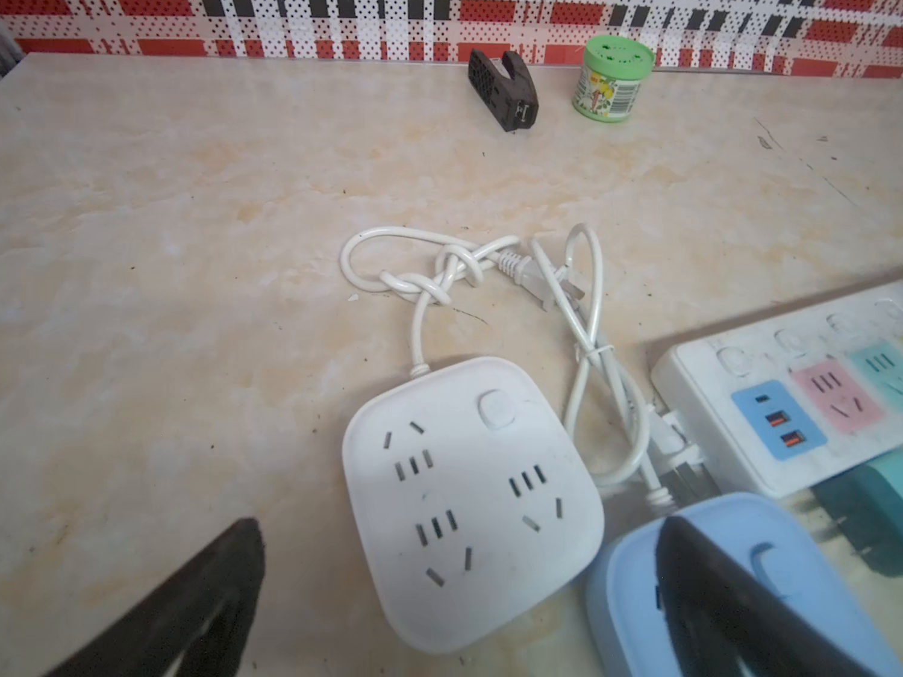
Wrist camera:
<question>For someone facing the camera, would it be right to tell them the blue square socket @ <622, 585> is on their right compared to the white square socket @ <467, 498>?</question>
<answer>no</answer>
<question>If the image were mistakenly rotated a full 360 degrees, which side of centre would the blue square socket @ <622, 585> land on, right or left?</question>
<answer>right</answer>
